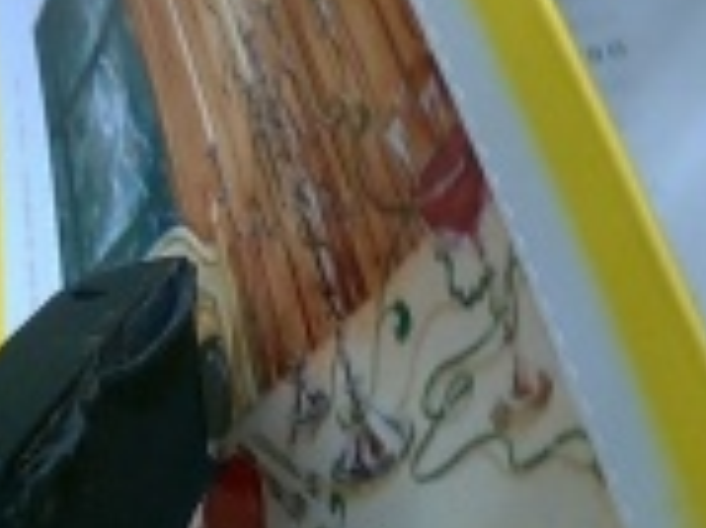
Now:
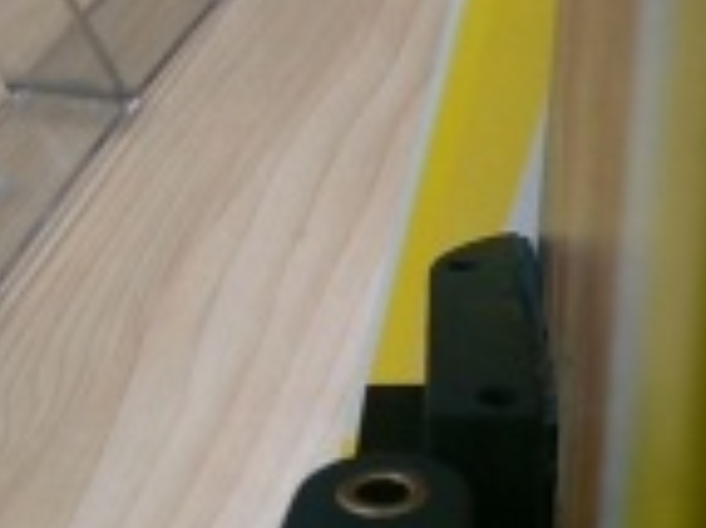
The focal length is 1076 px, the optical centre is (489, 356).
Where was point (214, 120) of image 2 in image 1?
out of view
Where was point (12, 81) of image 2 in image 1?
out of view
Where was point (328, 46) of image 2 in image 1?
out of view
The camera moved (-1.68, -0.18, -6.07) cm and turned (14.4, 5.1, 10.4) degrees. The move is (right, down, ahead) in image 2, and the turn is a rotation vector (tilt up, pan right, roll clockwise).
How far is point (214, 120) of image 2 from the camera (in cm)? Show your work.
In image 1: out of view, so can't triangulate
Depth ≈ 31.6 cm
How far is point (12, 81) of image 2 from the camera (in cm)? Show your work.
In image 1: out of view, so can't triangulate
Depth ≈ 33.3 cm
